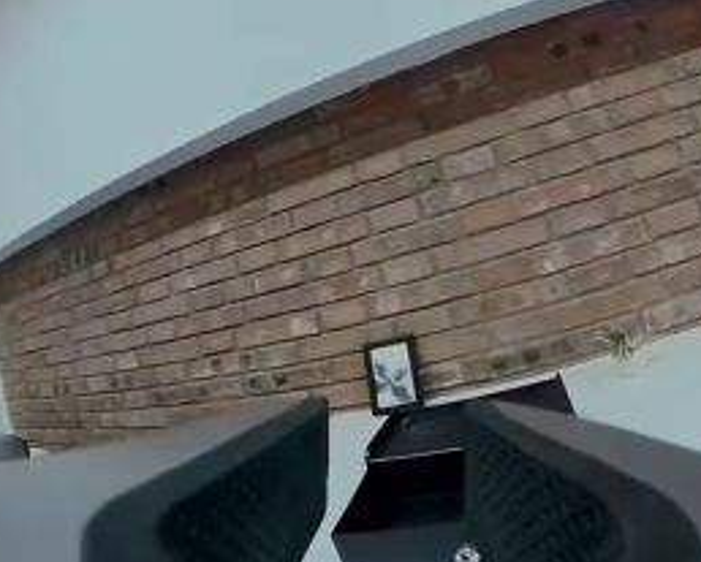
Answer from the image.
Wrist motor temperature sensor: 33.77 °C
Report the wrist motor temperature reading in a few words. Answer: 33.77 °C
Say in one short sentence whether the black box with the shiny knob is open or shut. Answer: It is open.
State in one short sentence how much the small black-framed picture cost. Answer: The photo can't show what the framed picture cost.
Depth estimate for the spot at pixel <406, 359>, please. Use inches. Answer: 32.6
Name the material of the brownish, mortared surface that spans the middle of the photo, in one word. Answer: Brick
